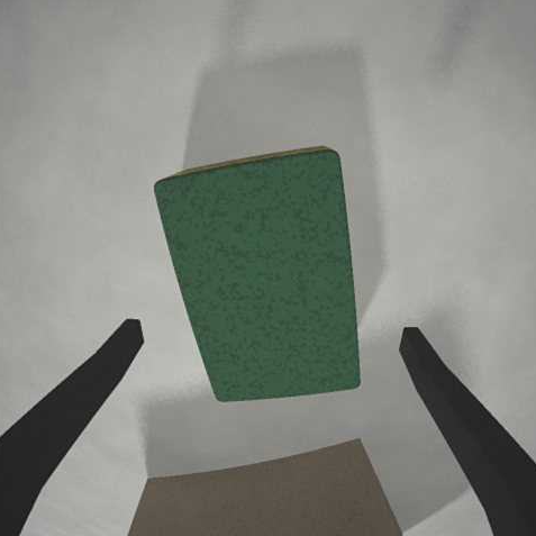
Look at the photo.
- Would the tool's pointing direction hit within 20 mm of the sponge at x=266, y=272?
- yes
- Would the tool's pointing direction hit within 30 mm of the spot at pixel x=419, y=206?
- no
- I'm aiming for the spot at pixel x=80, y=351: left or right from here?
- For the spot at pixel x=80, y=351, it's left.
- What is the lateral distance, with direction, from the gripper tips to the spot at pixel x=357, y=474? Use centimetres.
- Just about 5.1 cm right.
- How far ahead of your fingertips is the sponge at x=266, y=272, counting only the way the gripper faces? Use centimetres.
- 3.5 cm.
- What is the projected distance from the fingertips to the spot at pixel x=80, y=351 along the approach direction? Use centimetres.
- About 7.2 cm along the axis.
